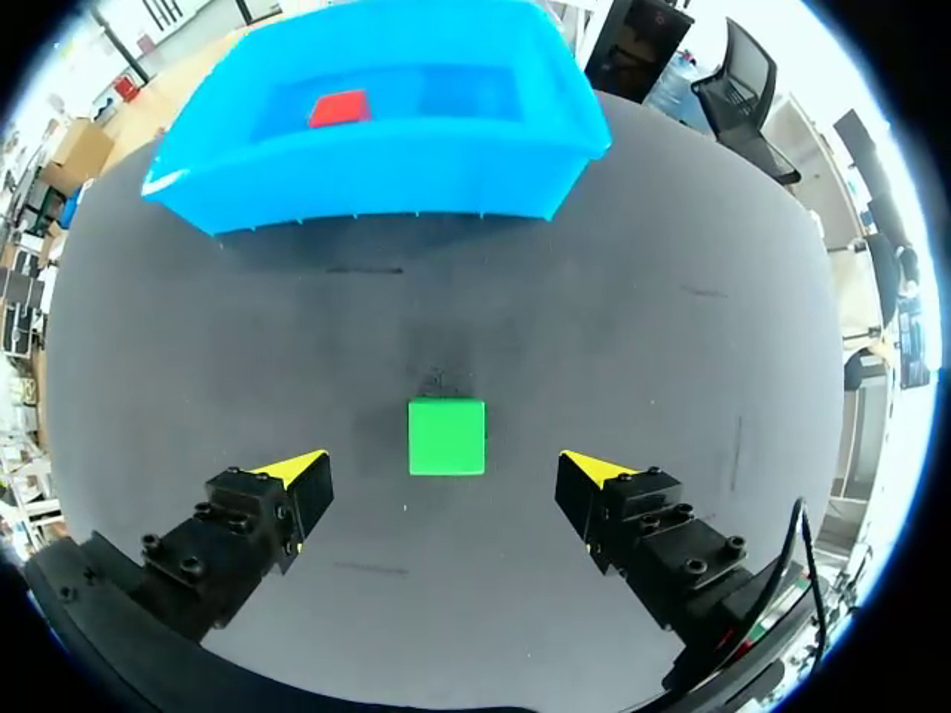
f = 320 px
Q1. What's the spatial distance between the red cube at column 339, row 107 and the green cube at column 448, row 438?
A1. 18.2 centimeters.

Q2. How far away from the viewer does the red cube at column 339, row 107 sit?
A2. 13.0 centimeters.

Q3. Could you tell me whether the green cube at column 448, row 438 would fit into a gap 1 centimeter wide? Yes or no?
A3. No.

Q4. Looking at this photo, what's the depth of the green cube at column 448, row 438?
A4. 11.6 centimeters.

